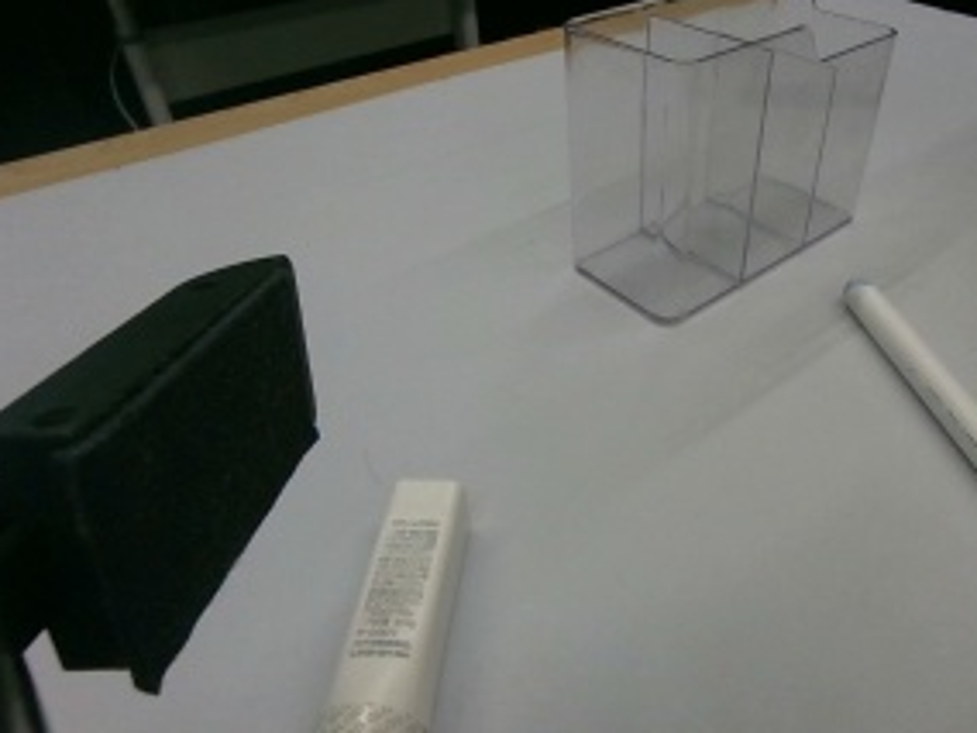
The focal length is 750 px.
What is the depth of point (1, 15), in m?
1.371
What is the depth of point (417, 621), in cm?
17.0
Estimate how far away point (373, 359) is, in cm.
27.7
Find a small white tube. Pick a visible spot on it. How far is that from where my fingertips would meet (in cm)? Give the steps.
Where the fingertips would meet: at (635, 288), depth ≈ 10.8 cm
Small white tube: at (397, 593), depth ≈ 17.6 cm
Forward = object depth − fingertip depth = 17.6 − 10.8 = 6.8 cm
Right of the fingertips ≈ -5.3 cm
Down from the fingertips ≈ 6.9 cm
Distance = √(forward² + right² + down²) = √(6.8² + (-5.3)² + 6.9²) = 11.0 cm
